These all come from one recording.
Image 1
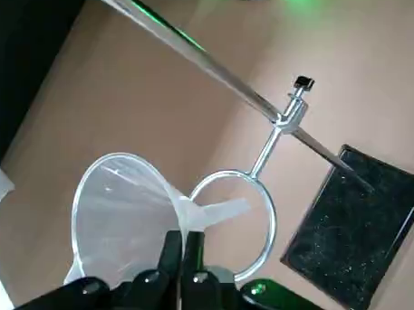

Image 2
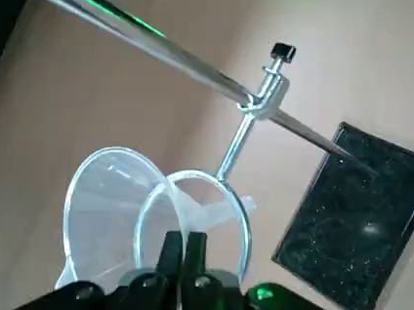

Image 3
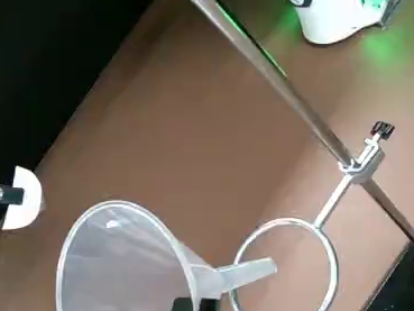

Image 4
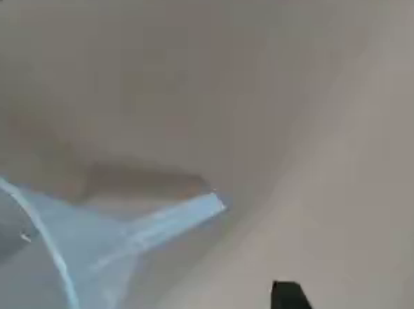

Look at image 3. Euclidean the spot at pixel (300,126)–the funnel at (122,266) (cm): 58.6
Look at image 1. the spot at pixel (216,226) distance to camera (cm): 64.7
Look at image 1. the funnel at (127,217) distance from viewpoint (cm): 21.9
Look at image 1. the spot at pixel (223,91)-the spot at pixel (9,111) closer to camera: spot at pixel (223,91)
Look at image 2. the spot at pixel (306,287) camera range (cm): 49.8
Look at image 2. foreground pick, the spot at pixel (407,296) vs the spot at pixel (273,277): spot at pixel (407,296)
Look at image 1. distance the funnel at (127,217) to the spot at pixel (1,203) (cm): 109.3
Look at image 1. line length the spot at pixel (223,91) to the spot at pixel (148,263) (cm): 54.1
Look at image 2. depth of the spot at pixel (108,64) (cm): 80.6
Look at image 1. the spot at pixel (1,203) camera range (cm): 112.0
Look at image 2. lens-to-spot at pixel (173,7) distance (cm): 72.7
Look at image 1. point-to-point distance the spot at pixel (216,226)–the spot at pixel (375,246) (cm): 26.6
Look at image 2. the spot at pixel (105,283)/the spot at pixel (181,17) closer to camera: spot at pixel (105,283)
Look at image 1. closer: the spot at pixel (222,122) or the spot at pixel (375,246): spot at pixel (375,246)
